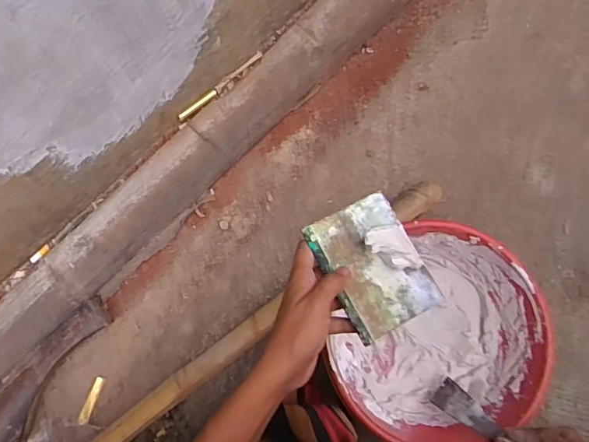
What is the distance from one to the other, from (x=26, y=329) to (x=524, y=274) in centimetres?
59.3

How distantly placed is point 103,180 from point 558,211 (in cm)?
62.0

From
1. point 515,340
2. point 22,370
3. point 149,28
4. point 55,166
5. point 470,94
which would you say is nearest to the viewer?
point 149,28

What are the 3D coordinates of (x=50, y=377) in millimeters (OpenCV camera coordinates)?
(-312, 200, 619)

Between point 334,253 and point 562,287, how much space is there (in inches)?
16.59

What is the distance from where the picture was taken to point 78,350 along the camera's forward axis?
2.074ft

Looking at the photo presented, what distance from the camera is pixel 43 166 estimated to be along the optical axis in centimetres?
47.1

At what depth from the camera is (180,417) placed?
63.1 cm

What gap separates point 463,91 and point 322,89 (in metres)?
0.20

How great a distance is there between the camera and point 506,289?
643 mm

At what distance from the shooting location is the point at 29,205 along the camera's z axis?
1.651 feet

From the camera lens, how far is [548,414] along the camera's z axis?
0.69m

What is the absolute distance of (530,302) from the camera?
61.8cm

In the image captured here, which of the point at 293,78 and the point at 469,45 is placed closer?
the point at 293,78

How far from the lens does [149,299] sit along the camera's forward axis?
0.65 meters

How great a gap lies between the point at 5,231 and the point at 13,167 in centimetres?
10.5

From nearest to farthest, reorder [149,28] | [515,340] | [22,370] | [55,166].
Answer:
[149,28]
[55,166]
[22,370]
[515,340]

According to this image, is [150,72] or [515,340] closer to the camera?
[150,72]

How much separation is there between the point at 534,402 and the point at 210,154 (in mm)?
473

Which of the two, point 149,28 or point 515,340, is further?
point 515,340

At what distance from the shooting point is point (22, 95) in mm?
375

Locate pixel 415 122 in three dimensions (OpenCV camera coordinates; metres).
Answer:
(0.171, -0.140, 0.728)

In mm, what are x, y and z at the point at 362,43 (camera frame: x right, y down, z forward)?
(96, -250, 716)
